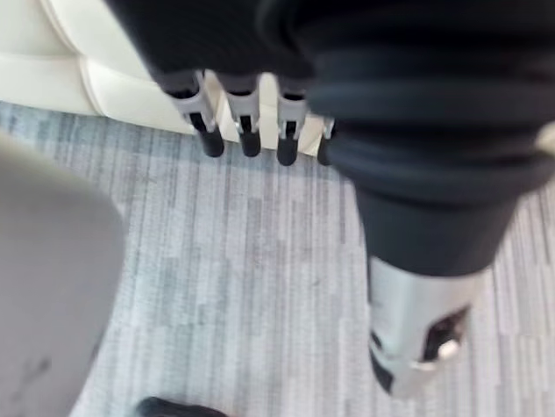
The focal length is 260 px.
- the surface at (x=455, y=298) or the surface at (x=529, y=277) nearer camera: the surface at (x=455, y=298)
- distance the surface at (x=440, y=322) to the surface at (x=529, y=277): 107.8 cm
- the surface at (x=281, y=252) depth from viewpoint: 66.6 cm
